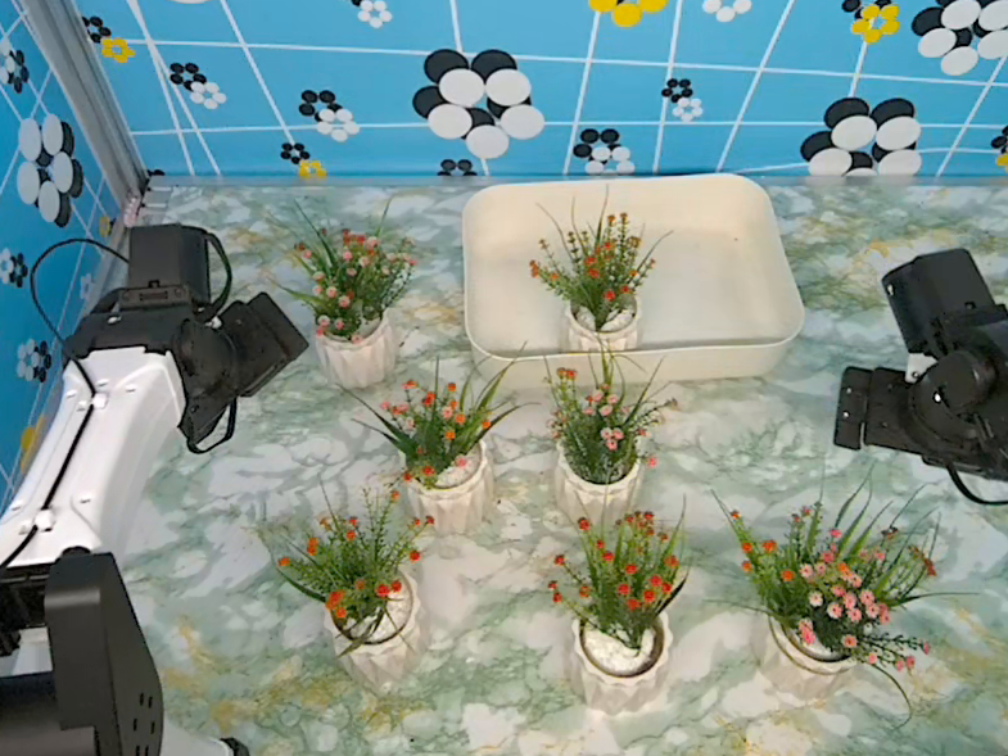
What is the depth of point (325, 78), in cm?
114.9
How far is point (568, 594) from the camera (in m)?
0.769
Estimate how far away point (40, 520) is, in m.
0.474
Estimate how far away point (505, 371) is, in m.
0.883
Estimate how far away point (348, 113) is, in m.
1.192
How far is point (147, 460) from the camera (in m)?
0.568
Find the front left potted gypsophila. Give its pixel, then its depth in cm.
(361, 569), 78.8 cm
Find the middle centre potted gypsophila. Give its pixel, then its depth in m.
(601, 420), 0.862 m
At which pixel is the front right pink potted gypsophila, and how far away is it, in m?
(839, 592), 0.734 m
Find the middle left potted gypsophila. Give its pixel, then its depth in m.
(441, 430), 0.849 m
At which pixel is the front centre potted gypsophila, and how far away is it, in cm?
(623, 585), 74.0 cm
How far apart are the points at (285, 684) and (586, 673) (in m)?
0.273
